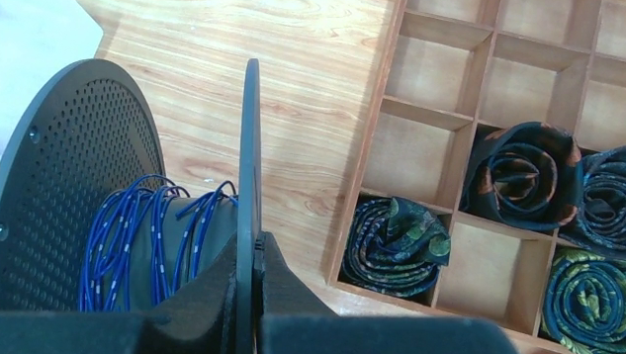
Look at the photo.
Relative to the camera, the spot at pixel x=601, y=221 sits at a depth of 389 mm.
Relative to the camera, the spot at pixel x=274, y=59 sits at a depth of 439 mm.
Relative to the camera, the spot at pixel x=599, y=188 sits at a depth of 392 mm.
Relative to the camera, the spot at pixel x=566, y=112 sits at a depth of 407 mm.
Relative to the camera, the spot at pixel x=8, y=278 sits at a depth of 102 mm.
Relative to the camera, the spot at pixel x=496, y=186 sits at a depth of 397 mm.
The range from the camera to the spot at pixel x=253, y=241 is 113 mm.
